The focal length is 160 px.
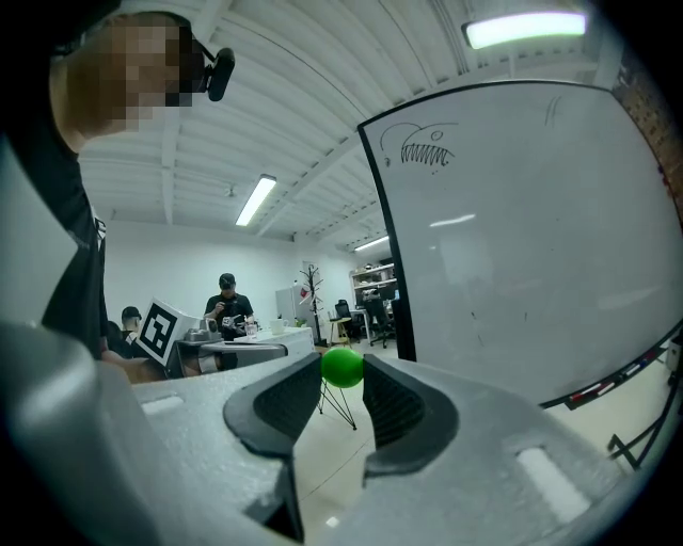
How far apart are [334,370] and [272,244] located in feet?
12.474

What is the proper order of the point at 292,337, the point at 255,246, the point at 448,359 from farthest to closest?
1. the point at 255,246
2. the point at 292,337
3. the point at 448,359

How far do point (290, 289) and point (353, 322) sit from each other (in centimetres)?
205.1

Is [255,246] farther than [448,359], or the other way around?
[255,246]

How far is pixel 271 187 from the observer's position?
5.319ft

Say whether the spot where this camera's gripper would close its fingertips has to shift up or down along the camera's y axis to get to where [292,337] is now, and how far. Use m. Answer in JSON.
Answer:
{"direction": "down", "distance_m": 0.355}

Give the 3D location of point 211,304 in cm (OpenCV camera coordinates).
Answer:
(-142.4, 34.2, 145.7)

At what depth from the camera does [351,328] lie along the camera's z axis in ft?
13.474

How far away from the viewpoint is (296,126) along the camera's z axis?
4.239 feet

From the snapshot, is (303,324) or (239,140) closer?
(239,140)

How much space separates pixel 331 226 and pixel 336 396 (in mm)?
3455

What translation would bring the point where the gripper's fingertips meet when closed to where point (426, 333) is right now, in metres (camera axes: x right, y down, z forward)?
(0.189, 0.078, 0.209)

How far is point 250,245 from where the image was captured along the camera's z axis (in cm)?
308.1

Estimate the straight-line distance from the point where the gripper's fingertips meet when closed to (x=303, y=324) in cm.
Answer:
259.3

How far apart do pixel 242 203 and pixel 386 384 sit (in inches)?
122.94

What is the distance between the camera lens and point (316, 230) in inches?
159.09

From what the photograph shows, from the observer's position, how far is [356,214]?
3364 mm

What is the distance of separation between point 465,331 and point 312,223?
12.090ft

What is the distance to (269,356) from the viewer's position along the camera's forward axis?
7.06 inches

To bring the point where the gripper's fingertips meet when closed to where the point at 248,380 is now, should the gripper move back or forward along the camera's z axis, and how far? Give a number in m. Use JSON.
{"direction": "back", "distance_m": 0.046}

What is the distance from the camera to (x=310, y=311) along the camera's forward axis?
2959 mm

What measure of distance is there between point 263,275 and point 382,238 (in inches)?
118.45

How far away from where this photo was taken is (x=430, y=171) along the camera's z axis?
319 millimetres

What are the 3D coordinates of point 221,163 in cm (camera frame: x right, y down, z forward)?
(-149.0, -135.1, 147.4)

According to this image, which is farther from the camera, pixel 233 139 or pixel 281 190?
pixel 281 190

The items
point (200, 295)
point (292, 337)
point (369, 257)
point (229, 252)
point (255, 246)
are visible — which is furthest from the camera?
point (369, 257)

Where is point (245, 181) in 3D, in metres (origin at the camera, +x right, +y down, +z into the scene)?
(-1.373, -1.302, 1.910)
